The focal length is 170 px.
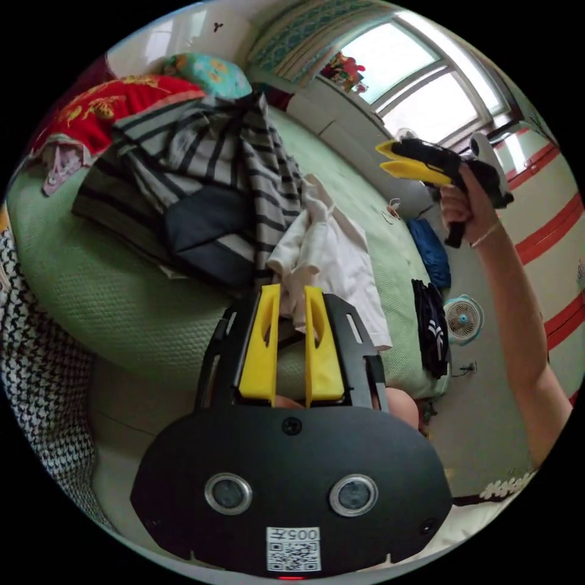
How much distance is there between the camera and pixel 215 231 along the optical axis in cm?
16.8

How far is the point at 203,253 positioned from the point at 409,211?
6.426 feet

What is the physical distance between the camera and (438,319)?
49.0 cm

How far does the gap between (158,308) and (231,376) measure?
155mm

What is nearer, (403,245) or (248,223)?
(248,223)

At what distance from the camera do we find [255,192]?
7.49 inches

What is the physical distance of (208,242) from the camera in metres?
0.163

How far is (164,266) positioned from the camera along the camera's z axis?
0.519 ft

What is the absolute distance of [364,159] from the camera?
1.079 metres

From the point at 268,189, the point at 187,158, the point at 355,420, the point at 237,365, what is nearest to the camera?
the point at 355,420

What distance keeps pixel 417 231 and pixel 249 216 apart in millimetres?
1661

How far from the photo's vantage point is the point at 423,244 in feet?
3.851

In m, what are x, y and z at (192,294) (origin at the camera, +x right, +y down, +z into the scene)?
(-0.120, -0.003, 0.181)

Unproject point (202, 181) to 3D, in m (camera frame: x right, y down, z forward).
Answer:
(-0.108, -0.135, 0.156)

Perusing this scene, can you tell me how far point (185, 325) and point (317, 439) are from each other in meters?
0.182

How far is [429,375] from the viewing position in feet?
1.615

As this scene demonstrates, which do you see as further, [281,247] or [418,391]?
[418,391]

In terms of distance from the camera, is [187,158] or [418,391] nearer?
[187,158]

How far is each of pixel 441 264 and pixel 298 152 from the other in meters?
1.295

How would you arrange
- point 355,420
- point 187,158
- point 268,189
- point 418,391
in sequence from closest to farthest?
point 355,420 → point 187,158 → point 268,189 → point 418,391

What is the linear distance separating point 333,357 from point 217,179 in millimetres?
221

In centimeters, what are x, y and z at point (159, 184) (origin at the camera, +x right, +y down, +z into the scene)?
(-14.2, -11.7, 12.2)

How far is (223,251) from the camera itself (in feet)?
0.577
